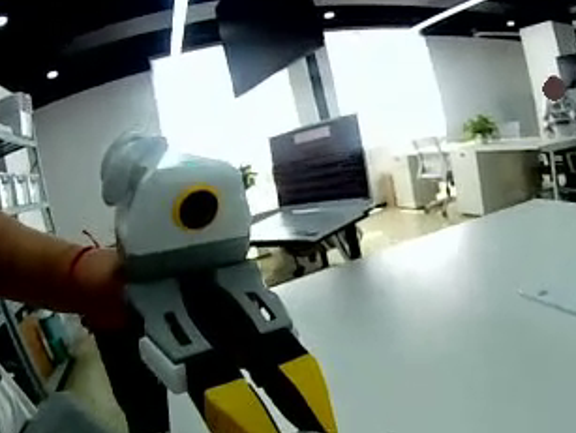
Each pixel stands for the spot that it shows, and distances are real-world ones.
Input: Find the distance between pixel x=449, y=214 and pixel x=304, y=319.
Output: 389 cm
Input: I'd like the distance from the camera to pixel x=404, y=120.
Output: 507 cm
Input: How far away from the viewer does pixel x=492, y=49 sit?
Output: 531 cm
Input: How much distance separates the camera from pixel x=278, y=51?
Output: 101 cm
